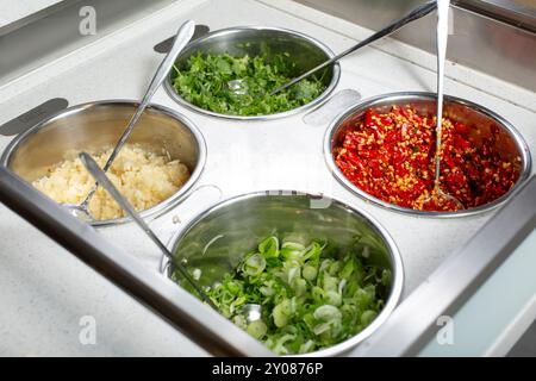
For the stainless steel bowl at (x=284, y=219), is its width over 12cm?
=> yes
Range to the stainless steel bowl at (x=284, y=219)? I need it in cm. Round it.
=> 71cm
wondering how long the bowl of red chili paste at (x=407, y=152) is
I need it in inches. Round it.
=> 7in
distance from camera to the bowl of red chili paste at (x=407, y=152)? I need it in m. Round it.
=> 0.77m
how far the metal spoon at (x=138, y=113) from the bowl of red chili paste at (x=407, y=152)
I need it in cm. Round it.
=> 22cm
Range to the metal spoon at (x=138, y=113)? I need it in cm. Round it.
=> 75cm
